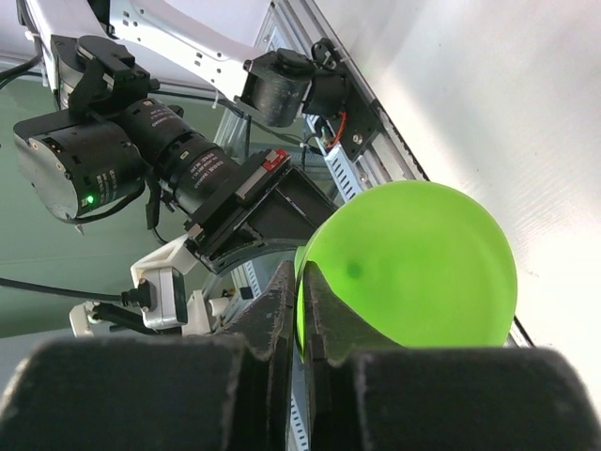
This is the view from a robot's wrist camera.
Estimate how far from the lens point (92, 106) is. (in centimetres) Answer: About 27.0 cm from the camera.
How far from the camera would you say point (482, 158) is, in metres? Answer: It's roughly 0.363 m from the lens.
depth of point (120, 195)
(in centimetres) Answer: 26.1 cm from the camera.
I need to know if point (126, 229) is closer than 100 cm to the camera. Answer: no
